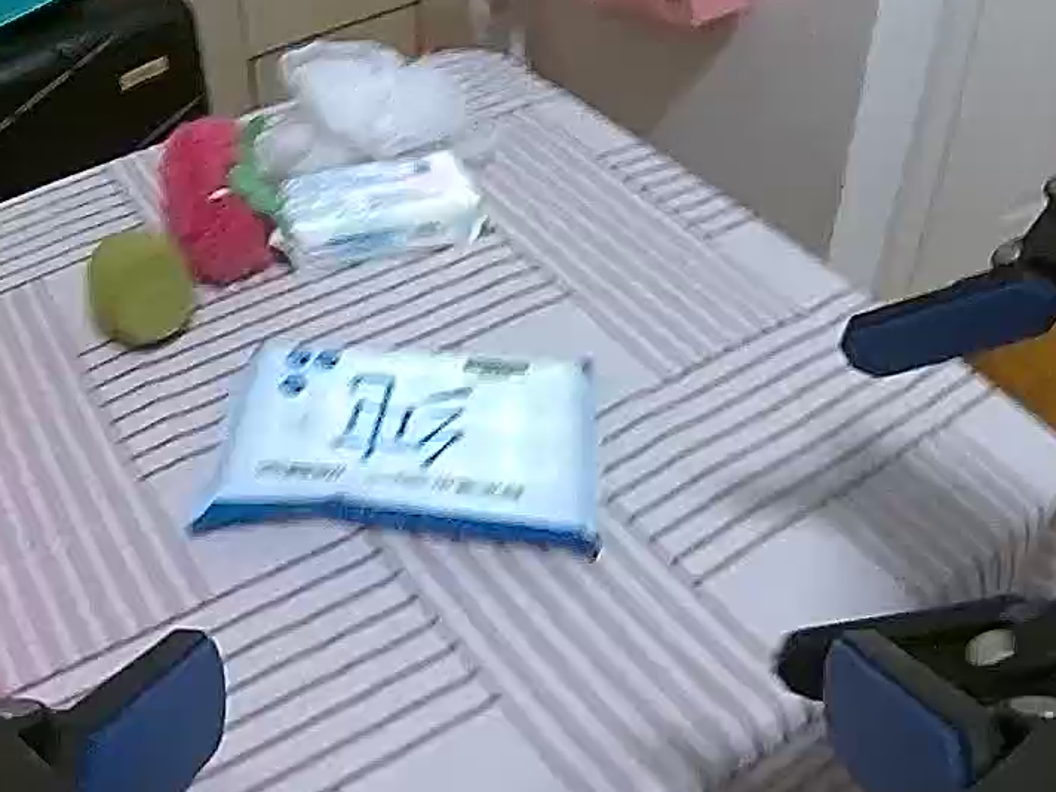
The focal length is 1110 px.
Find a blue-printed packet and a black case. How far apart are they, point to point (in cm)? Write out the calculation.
Blue-printed packet: pixel (423, 441), depth ≈ 35.4 cm
Black case: pixel (94, 79), depth ≈ 92.8 cm
Gap across the image ≈ 46.0 cm
Depth gap = 92.8 − 35.4 = 57.4 cm
Straight-line distance = √(gap across the image² + depth gap²) = √(46.0² + 57.4²) = 73.6 cm
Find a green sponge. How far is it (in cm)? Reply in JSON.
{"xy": [143, 292], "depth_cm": 39.4}
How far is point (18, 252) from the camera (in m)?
0.455
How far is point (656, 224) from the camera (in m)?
0.473
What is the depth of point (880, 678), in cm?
12.8
